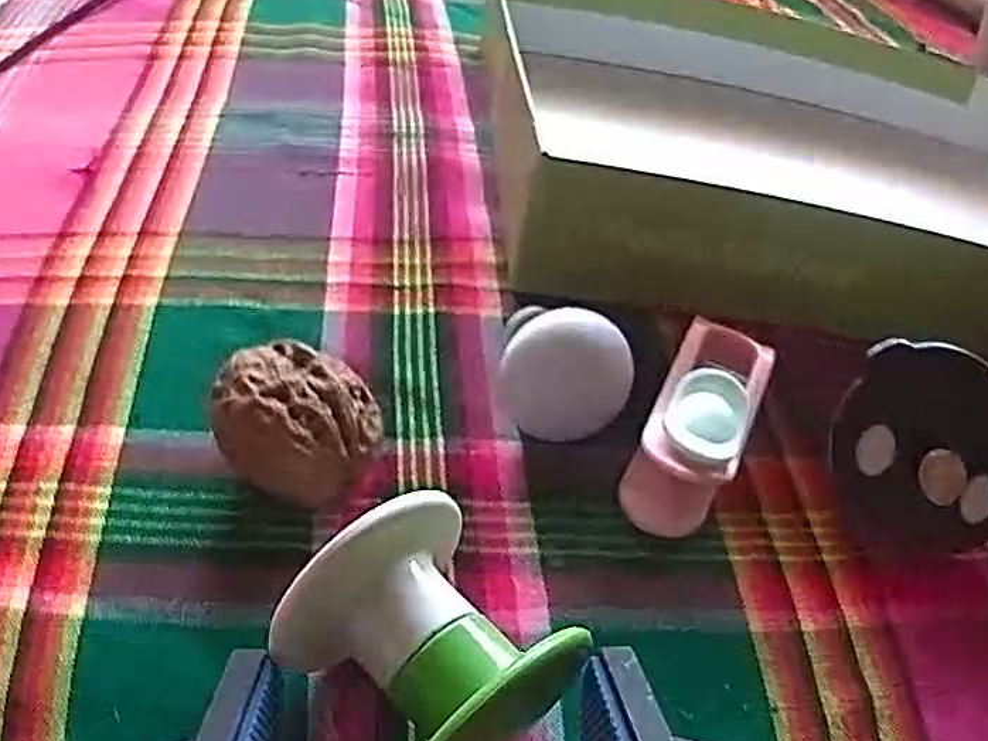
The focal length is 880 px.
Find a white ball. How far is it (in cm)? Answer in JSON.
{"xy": [566, 366], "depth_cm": 15.6}
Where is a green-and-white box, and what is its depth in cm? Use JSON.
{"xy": [692, 155], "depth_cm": 25.5}
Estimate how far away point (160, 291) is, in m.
0.186
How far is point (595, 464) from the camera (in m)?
0.167
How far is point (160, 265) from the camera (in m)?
0.192
